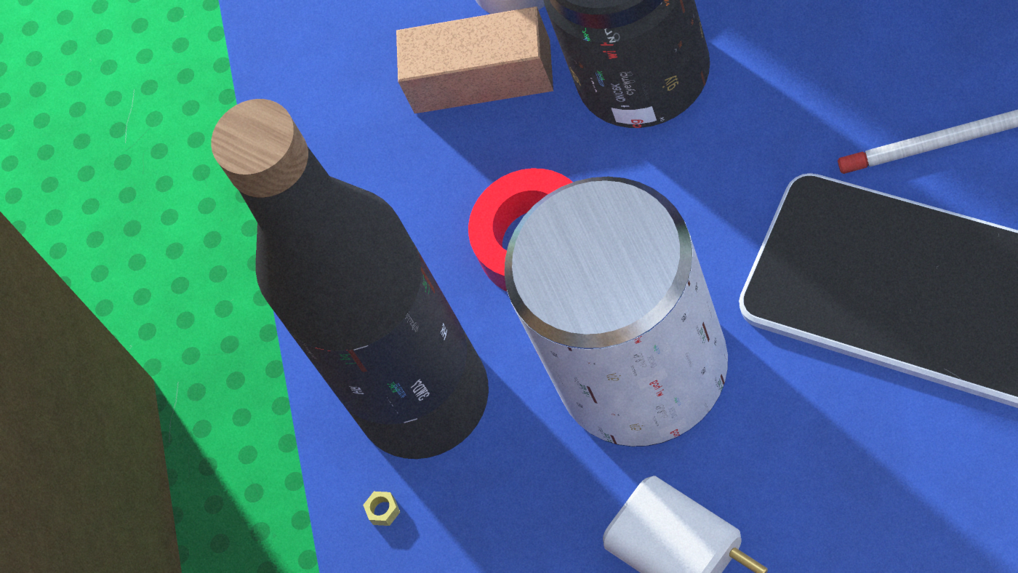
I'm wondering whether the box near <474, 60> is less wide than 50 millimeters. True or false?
True
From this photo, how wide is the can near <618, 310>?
~72 millimeters
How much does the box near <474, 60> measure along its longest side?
~70 millimeters
